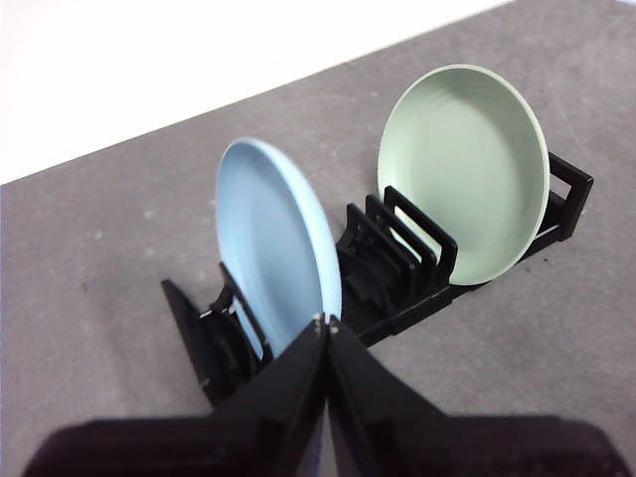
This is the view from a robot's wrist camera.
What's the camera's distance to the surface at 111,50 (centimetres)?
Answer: About 63.6 cm from the camera.
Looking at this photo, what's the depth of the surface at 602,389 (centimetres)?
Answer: The surface at 602,389 sits about 37.1 cm away.
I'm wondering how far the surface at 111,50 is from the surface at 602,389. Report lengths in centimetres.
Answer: My estimate is 70.6 cm.
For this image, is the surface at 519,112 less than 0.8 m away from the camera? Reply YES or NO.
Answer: YES.
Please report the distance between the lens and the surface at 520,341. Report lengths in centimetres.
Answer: 40.9 cm, roughly.
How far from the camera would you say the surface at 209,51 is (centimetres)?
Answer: That's 70.2 cm.
